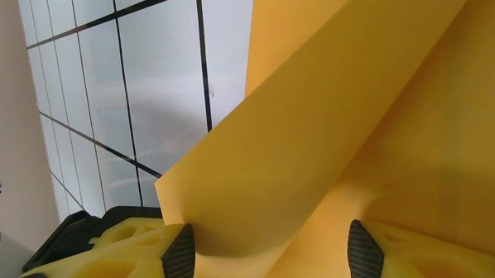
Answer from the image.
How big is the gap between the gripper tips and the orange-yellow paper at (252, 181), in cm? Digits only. 2
